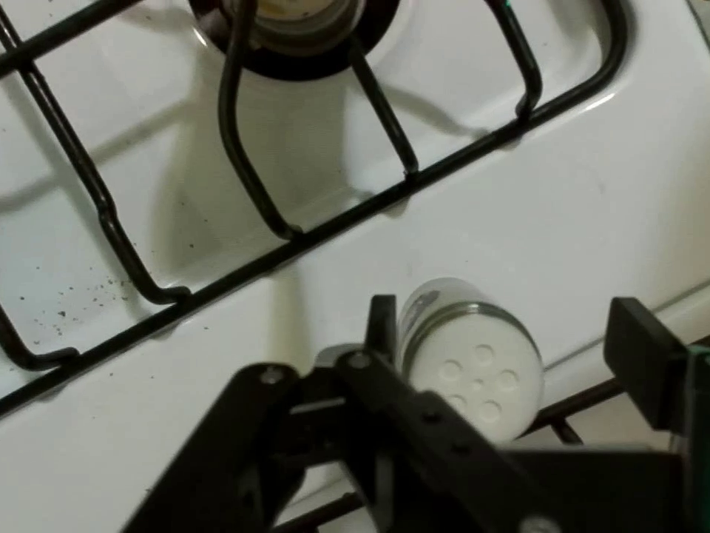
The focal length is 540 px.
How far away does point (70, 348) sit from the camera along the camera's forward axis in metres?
0.252

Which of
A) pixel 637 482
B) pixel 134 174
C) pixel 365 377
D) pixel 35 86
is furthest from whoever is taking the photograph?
pixel 134 174

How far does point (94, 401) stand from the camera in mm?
253

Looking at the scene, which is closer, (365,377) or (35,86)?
(365,377)

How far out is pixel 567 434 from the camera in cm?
21.5

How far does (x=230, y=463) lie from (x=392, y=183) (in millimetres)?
182

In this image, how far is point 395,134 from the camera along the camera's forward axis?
0.206 meters

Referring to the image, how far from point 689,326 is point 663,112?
94 mm

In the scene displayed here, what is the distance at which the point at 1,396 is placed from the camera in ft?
0.905

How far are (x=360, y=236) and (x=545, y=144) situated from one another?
0.295ft

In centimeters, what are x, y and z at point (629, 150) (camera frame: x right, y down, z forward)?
(12.0, -5.1, 22.7)

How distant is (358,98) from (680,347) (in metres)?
0.181

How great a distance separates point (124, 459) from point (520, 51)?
0.242m

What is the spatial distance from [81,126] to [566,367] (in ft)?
0.817

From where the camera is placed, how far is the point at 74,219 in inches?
10.65

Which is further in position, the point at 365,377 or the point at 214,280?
the point at 214,280

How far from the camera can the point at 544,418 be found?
22.0 cm

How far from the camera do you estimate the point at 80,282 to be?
0.273m

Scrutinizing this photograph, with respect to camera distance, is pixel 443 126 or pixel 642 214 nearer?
pixel 642 214

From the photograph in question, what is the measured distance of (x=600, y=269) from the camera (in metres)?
0.232

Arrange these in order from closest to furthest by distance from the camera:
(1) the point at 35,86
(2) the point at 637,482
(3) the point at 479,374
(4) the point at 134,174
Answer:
(2) the point at 637,482 → (3) the point at 479,374 → (1) the point at 35,86 → (4) the point at 134,174

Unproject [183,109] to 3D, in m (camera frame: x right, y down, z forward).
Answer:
(-0.079, -0.074, 0.262)

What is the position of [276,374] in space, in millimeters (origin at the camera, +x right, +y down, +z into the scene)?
(-16, 23, 116)
